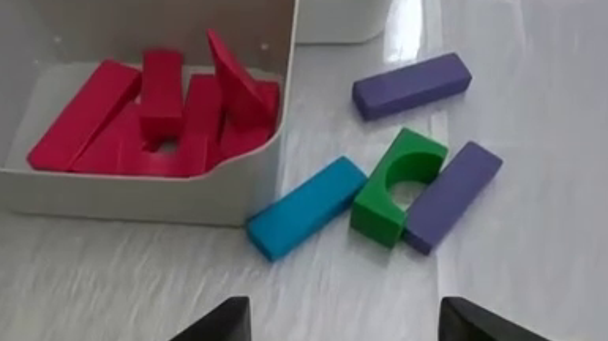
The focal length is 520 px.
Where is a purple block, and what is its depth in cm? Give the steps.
Position in the image: (452, 194)
Opposite edges: (431, 182), (465, 210)
Size in the image = √((465 − 431)² + (210 − 182)²) = 44 px
Actual size ≈ 2.5 cm
Distance from the camera = focal length × actual size ÷ size in the image = 520 × 2.5 ÷ 44 = 29.5 cm
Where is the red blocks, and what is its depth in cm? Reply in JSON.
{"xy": [157, 111], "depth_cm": 31.6}
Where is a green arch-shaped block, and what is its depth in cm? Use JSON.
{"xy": [398, 182], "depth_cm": 31.8}
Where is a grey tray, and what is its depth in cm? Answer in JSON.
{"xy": [22, 174], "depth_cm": 26.5}
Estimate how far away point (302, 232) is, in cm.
29.2
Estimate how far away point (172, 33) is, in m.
0.34
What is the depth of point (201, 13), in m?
0.33
